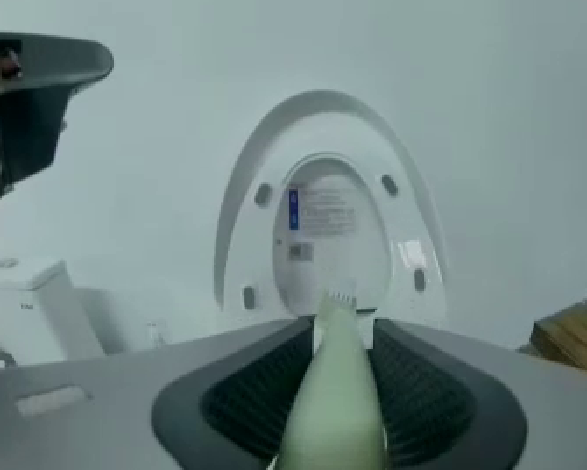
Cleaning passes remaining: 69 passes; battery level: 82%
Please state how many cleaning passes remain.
69 passes
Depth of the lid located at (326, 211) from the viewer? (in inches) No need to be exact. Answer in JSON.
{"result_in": 20}
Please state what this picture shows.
The picture shows a gripper's view of a pale green, tapered object with bristles at its tip, in front of a white toilet seat and lid.
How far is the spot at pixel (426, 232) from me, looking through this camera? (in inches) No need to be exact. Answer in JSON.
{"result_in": 17}
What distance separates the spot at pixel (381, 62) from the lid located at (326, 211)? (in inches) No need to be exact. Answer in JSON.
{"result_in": 14}
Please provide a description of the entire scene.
A white toilet seat and lid stand upright against a pale background, with a printed label visible through the seat opening. In the foreground, a pale green, tapered object with bristles lies between dark gripper pads. A white, box-like fixture is visible on the left, and a brown object is partly visible at the right edge.
